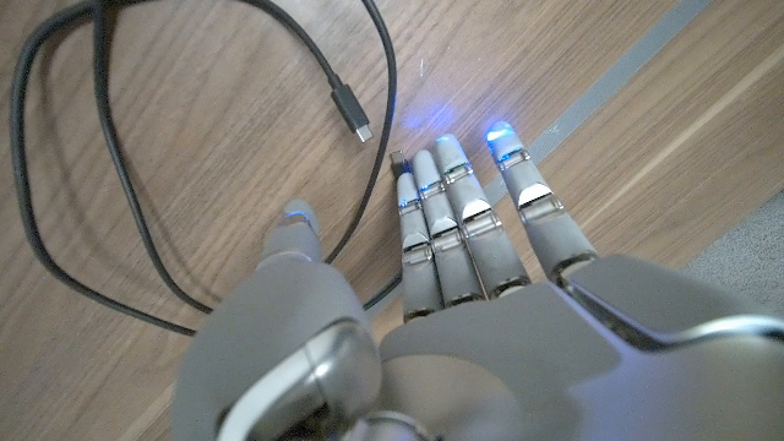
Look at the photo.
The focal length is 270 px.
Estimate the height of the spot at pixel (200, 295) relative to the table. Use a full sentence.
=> Measured up from the table, the spot at pixel (200, 295) is at 0.0 inches.
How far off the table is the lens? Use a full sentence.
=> The lens's height over the table is 7.2 inches.
